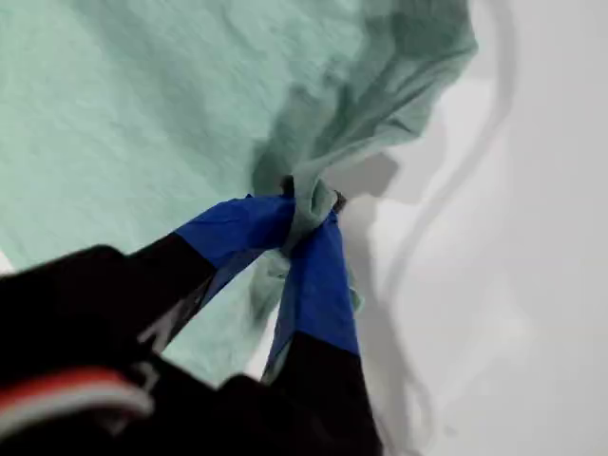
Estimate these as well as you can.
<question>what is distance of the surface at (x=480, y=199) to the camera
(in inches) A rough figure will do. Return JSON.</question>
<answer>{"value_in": 9}</answer>
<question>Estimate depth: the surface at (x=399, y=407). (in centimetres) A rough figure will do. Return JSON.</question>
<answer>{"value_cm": 28}</answer>
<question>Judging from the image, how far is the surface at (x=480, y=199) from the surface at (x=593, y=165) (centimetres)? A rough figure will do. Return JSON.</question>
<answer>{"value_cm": 5}</answer>
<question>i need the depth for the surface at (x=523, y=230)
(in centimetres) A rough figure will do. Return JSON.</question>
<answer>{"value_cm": 23}</answer>
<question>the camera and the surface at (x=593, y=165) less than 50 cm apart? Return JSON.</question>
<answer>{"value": true}</answer>
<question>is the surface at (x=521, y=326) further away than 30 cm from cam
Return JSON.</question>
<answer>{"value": false}</answer>
